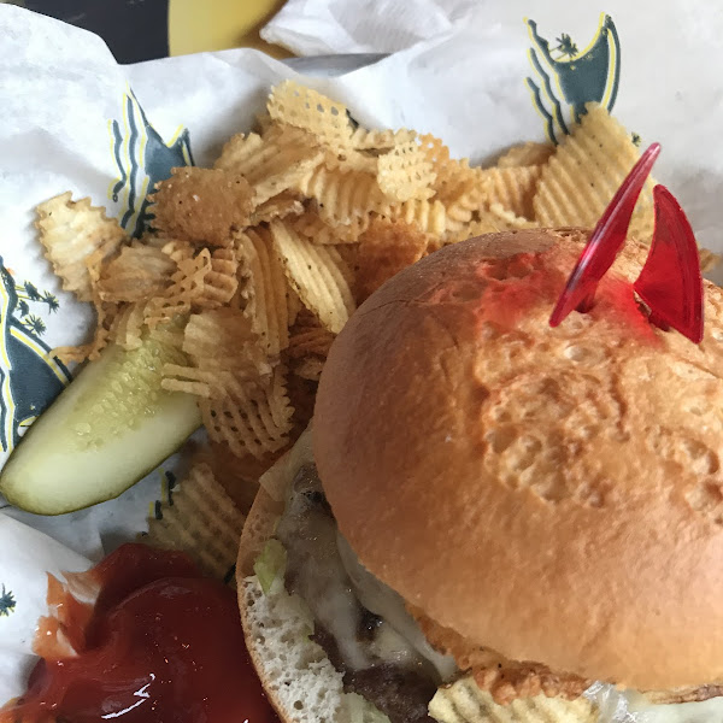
Operator: Could a parallel gripper set to 4 inches close around the ruffled potato chip near [591, 176]? (yes/no)
Robot: Yes
Operator: Could you figure out which of the red plastic food pick near [605, 240] and the ruffled potato chip near [591, 176] is farther away? Reply in plain English.
Robot: I think the ruffled potato chip.
